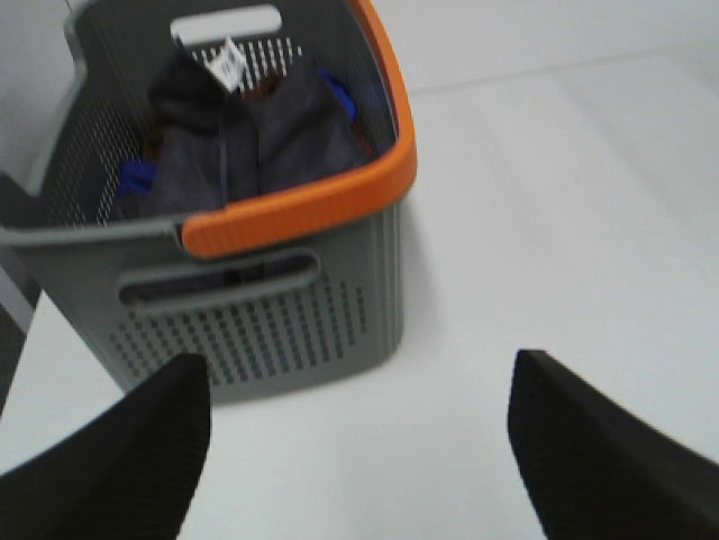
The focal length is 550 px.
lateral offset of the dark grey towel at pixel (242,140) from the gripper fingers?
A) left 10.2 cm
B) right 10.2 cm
A) left 10.2 cm
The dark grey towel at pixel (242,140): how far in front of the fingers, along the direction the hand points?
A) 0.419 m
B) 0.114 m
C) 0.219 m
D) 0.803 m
A) 0.419 m
